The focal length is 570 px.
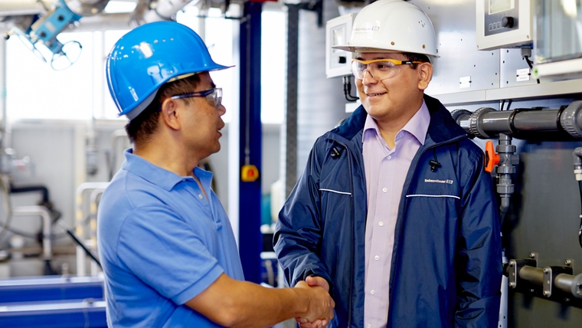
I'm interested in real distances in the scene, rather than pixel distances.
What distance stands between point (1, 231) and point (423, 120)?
475cm

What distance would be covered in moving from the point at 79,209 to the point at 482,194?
4367 mm

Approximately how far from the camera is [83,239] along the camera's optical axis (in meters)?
5.32

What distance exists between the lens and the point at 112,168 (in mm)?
5554

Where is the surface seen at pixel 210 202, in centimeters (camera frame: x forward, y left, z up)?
(132, 19, -9)

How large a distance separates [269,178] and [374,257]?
4.60 meters

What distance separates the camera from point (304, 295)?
1.35m

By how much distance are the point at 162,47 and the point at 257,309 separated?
599 millimetres

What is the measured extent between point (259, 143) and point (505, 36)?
2348 millimetres

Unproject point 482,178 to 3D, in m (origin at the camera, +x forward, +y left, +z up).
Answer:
(1.55, -0.52, -0.04)

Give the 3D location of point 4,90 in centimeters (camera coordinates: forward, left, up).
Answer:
(533, 269, 69)

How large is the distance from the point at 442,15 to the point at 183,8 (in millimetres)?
1711

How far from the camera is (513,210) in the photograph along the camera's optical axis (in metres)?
1.82

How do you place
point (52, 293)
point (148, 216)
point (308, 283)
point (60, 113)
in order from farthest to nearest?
1. point (60, 113)
2. point (52, 293)
3. point (308, 283)
4. point (148, 216)

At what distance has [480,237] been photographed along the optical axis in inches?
59.0

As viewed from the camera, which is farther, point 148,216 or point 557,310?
point 557,310

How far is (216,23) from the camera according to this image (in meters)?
5.52

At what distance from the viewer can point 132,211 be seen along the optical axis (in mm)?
1097

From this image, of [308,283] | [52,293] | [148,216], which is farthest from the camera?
[52,293]

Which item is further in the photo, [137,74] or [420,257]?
[420,257]

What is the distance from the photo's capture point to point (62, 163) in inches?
216

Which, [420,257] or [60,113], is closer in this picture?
[420,257]

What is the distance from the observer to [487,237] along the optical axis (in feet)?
4.88
